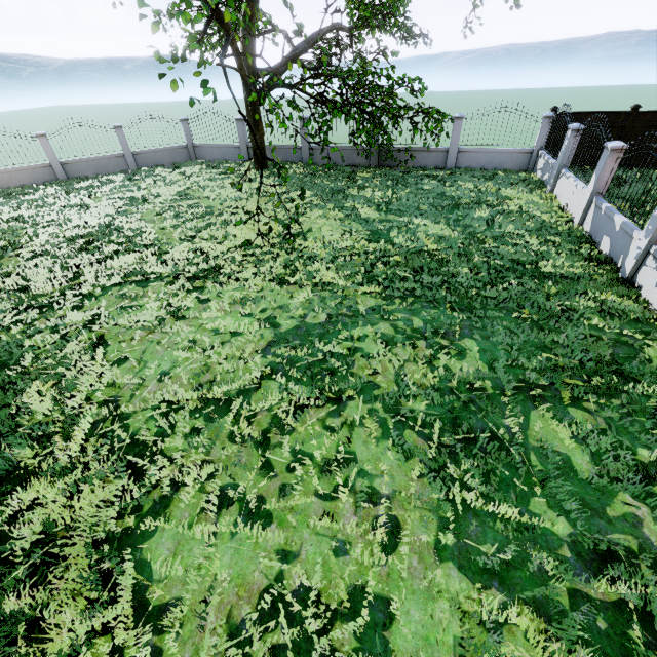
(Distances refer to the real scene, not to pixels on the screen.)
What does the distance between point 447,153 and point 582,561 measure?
16.8 metres

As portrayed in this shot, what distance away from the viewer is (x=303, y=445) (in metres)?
4.84

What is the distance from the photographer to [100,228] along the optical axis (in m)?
11.6

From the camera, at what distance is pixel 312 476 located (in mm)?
4512

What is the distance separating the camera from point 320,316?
727 centimetres

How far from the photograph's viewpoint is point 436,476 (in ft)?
14.5

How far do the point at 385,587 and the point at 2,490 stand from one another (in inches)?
200

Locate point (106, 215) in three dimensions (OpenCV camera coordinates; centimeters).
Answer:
(-860, -439, 1271)

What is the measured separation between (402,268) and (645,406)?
532cm

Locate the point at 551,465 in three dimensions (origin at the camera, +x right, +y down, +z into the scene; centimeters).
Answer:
(298, 183, 438)

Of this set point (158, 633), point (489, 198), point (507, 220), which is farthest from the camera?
point (489, 198)

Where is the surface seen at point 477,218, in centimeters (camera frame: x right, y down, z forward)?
(499, -369, 1098)

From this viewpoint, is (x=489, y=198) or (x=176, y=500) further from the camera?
(x=489, y=198)

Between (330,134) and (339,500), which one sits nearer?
(339,500)

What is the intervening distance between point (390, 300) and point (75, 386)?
641 centimetres

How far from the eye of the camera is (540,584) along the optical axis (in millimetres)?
3510

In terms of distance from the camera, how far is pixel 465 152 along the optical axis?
51.4 ft

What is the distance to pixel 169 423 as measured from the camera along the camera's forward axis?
5.27 m

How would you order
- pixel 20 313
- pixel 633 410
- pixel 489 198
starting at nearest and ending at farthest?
pixel 633 410 < pixel 20 313 < pixel 489 198

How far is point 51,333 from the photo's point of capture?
722cm

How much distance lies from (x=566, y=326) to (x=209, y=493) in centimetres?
714

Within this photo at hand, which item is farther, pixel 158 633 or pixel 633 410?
pixel 633 410

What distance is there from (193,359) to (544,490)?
19.6ft
